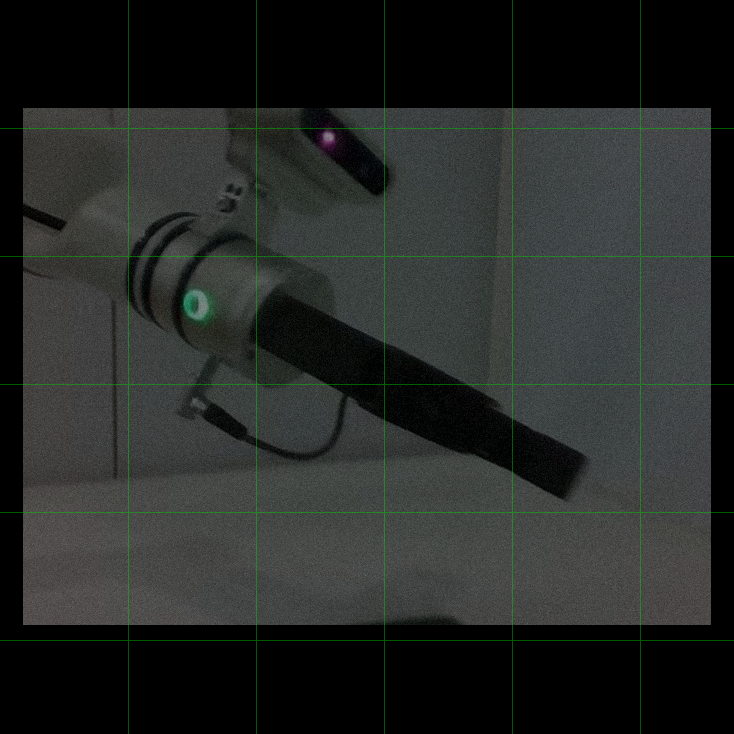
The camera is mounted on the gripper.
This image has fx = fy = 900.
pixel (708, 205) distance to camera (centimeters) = 66.9
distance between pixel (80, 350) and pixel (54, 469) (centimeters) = 10.5
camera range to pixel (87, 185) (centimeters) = 44.7
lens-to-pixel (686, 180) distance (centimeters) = 68.7
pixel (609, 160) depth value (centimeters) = 76.2
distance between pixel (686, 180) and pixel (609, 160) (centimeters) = 9.0
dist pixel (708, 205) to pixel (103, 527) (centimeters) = 50.7
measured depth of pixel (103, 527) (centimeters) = 67.1
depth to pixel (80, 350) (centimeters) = 76.3
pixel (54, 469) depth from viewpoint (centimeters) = 77.3
